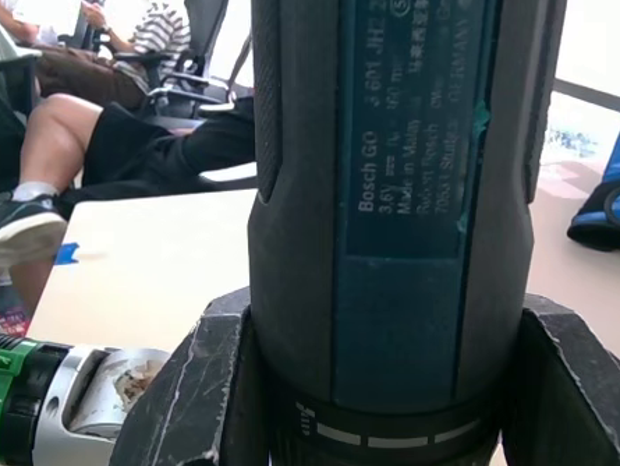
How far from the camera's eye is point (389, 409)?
6.8 centimetres

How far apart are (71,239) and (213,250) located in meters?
0.140

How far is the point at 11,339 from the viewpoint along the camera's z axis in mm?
257

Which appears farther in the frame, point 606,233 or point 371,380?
point 606,233

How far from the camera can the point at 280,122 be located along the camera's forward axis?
0.062m

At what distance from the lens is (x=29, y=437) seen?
9.05 inches

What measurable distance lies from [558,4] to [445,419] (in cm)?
5.0

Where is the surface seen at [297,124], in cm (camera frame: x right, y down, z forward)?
(-0.1, -1.2, 6.1)

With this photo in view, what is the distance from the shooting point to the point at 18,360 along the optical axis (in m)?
0.242

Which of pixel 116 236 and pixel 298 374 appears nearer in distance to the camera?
pixel 298 374

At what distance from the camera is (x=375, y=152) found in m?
0.058

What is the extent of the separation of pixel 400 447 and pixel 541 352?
2.2cm

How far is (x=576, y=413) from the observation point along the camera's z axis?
0.197ft

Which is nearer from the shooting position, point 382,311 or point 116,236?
point 382,311

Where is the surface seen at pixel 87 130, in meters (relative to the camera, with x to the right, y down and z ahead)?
(-0.517, -0.239, 1.321)

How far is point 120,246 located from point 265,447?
479 millimetres

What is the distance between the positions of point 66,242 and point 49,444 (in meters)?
0.342

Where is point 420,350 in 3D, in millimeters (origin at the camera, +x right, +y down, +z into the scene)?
(13, 14, 65)

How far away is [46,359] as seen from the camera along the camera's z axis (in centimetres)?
24.6

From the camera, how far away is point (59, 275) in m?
0.477
